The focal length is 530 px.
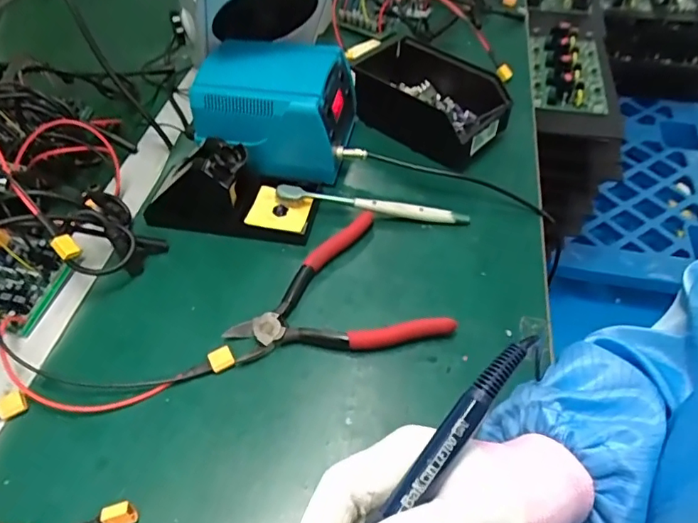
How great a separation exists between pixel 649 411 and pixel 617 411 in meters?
0.014

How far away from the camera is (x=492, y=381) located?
228 millimetres

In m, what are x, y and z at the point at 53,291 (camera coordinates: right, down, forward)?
(-0.257, 0.026, 0.459)

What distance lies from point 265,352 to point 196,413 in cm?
6.9

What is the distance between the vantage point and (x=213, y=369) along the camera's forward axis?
0.410 m

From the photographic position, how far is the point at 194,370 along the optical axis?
406mm

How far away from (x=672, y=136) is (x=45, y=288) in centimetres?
197.2

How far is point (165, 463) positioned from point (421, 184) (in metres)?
0.350

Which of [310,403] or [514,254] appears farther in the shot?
[514,254]

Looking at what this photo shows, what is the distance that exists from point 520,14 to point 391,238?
565 millimetres

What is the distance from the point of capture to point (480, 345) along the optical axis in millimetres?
425

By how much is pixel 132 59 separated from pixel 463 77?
2.906 feet

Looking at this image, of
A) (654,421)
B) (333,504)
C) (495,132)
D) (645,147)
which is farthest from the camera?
(645,147)

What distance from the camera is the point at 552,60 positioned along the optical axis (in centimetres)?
116.6

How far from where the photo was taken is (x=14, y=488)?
0.356 meters

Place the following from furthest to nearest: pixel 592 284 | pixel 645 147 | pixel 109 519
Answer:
pixel 645 147, pixel 592 284, pixel 109 519

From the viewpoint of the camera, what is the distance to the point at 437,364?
0.417 metres

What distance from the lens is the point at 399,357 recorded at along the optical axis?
42.1 centimetres

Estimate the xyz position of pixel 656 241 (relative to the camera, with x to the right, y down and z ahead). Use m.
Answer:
(0.842, -0.055, 1.447)

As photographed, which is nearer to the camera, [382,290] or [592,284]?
[382,290]

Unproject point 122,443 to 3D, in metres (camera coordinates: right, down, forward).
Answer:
(-0.161, 0.129, 0.377)

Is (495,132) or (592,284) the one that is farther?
(592,284)

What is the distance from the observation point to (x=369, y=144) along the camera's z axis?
637 millimetres
